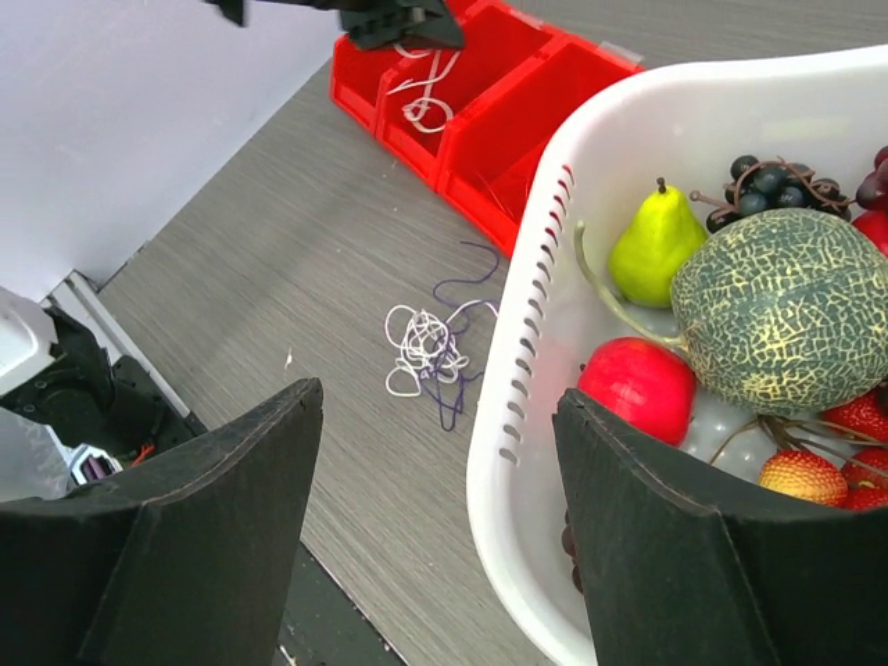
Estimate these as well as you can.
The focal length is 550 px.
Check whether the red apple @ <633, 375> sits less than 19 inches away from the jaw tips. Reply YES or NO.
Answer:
YES.
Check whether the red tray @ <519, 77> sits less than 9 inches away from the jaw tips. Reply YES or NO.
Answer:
NO.
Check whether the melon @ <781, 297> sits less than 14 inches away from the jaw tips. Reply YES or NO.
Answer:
YES.
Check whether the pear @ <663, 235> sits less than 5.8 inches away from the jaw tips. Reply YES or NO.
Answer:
NO.
